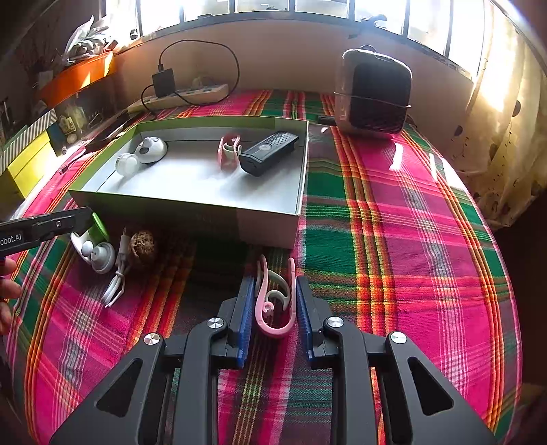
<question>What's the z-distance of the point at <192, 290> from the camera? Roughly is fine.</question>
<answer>approx. 126 millimetres</answer>
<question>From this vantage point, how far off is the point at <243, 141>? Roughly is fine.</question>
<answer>approx. 236 millimetres</answer>
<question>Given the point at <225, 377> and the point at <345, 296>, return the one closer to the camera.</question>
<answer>the point at <225, 377></answer>
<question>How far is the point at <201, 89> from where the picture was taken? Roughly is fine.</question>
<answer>approx. 369 millimetres</answer>
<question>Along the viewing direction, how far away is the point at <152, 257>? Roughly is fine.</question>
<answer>approx. 123 millimetres</answer>
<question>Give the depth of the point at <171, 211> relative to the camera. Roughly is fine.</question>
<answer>approx. 134 millimetres</answer>
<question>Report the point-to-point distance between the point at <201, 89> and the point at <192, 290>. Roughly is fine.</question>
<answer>approx. 434 millimetres</answer>
